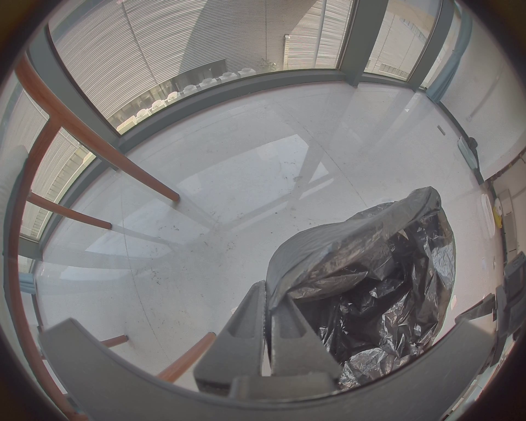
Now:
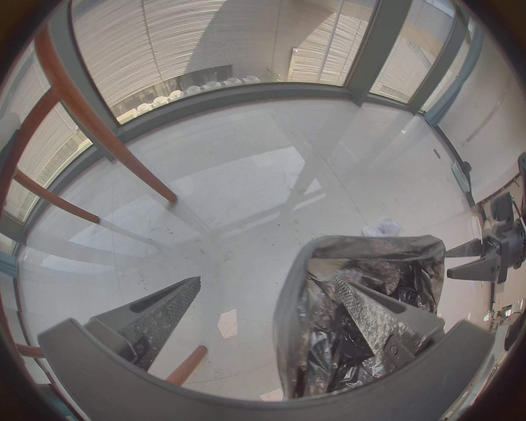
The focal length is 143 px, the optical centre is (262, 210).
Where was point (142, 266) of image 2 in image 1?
[153, 262]
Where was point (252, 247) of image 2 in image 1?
[252, 236]
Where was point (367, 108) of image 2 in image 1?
[365, 89]
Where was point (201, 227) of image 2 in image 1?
[204, 221]
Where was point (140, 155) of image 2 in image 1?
[143, 161]
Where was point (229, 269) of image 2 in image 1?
[232, 258]
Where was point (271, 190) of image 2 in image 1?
[267, 180]
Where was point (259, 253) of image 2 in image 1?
[259, 242]
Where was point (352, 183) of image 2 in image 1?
[350, 165]
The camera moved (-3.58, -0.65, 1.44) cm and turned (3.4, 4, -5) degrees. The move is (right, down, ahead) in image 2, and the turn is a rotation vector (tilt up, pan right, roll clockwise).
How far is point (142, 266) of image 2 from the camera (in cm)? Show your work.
Match in image 1: (153, 262)
Lens distortion: too large to triangulate
Estimated depth: about 31.9 cm
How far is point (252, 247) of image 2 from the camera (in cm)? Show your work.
Match in image 1: (252, 236)
Lens distortion: small
Corrected for the turn = (252, 236) rotated by (-3.4, -4, 5) degrees = (239, 244)
Parallax in x = 239 - 252 = -13 px
Pixels from centre = 239 - 262 = -23 px
Depth = (focal length * move right - pixels from centre * move ahead) / parallax = (143 * (-3.58) - (-23) * 1.44) / (-13) = (-511.94 - (-33.12)) / (-13) = -478.82 / (-13) = 36.8 cm
